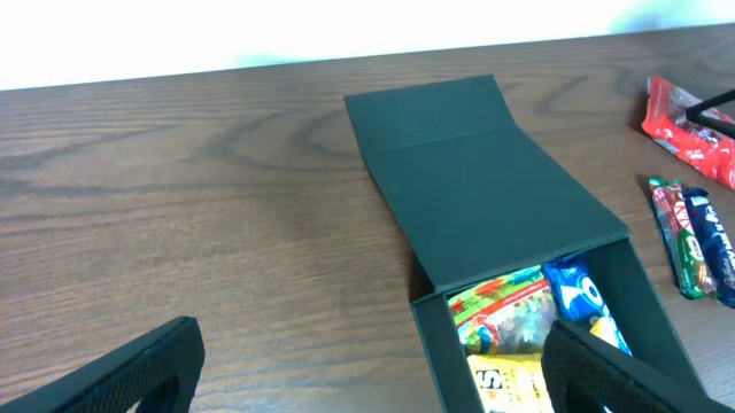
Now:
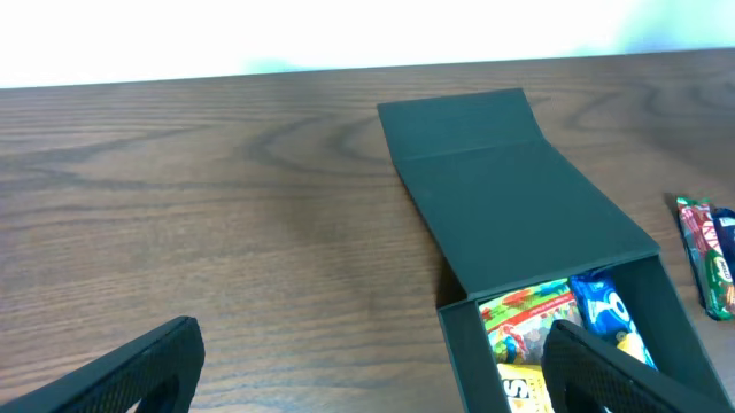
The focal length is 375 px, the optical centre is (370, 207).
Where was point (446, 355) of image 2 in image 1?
[420, 348]
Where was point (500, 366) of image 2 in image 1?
[472, 357]
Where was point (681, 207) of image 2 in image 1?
[653, 188]
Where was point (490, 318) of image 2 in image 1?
[464, 309]
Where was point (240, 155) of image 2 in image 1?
[203, 155]
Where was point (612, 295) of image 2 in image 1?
[585, 280]
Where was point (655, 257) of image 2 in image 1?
[625, 240]
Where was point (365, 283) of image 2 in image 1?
[336, 280]
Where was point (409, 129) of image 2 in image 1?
[377, 120]
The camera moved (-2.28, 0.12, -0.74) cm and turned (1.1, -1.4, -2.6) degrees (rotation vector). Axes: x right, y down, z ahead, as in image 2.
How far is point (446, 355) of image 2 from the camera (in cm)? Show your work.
Same point in image 1: (420, 348)
Lens distortion: small
Corrected for the turn = (420, 348) rotated by (-1.1, 1.4, 2.6) degrees = (423, 359)
Parallax in x = 423 - 446 = -23 px
Pixels from centre = 423 - 370 = 53 px
Depth = (focal length · move right - pixels from centre · move ahead) / parallax = (375 · (-2.28) - 53 · (-0.74)) / (-23) = (-855 - (-39.22)) / (-23) = -815.78 / (-23) = 35.5 cm
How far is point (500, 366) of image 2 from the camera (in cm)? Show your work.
Same point in image 1: (472, 357)
Lens distortion: small
Corrected for the turn = (472, 357) rotated by (-1.1, 1.4, 2.6) degrees = (476, 371)
Parallax in x = 476 - 500 = -24 px
Pixels from centre = 476 - 370 = 106 px
Depth = (focal length · move right - pixels from centre · move ahead) / parallax = (375 · (-2.28) - 106 · (-0.74)) / (-24) = (-855 - (-78.44)) / (-24) = -776.56 / (-24) = 32.4 cm
